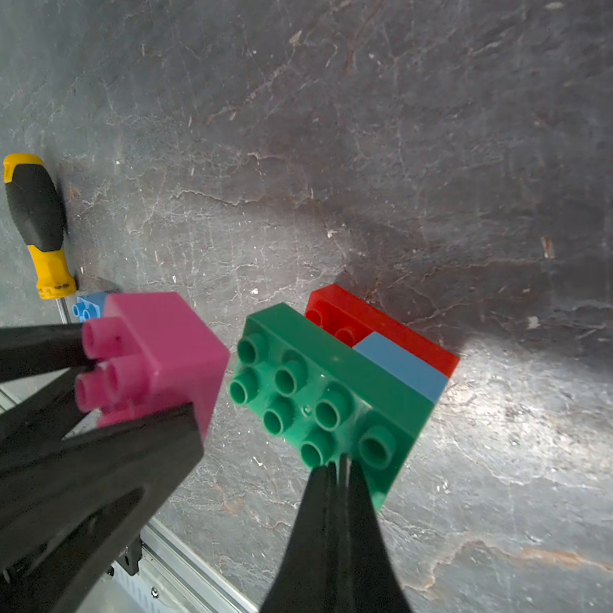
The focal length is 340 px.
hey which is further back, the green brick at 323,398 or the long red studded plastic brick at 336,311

the long red studded plastic brick

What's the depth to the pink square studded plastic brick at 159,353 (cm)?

around 8.3 cm

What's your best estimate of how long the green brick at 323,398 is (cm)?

around 6.0 cm

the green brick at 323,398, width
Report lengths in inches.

around 1.4 in

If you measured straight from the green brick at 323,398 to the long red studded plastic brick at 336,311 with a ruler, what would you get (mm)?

around 50 mm

